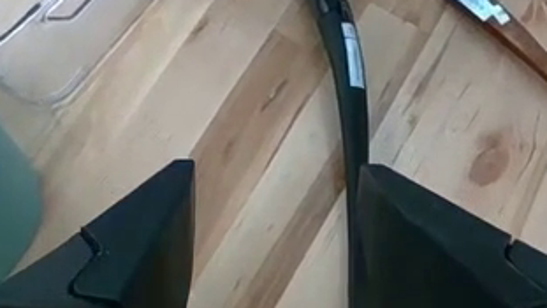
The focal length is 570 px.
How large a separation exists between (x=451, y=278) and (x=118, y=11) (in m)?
0.334

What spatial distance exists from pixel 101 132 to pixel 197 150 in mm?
61

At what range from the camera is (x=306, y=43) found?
1.194ft

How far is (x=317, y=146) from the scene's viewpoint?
0.348 metres

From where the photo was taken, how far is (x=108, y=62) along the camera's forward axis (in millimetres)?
356

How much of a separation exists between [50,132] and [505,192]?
0.901 ft

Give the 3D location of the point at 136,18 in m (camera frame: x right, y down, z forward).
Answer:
(-0.091, -0.089, 0.364)

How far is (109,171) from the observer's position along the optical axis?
33.9 cm

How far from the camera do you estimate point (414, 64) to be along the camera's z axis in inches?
14.31

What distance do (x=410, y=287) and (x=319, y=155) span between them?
26.0 centimetres

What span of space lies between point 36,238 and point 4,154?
86 millimetres

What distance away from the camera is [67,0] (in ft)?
0.902

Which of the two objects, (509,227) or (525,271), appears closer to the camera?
(525,271)

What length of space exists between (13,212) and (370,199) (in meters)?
0.229

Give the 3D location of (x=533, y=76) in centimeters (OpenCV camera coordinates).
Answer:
(16.1, -4.9, 36.4)

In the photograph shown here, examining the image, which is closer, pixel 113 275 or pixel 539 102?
pixel 113 275

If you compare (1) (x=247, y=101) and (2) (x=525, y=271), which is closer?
(2) (x=525, y=271)

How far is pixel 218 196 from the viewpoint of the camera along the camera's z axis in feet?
1.110

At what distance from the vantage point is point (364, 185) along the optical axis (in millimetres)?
106

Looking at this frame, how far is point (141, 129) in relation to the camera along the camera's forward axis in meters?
0.346

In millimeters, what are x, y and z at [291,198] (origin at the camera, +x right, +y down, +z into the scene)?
(9, 25, 340)
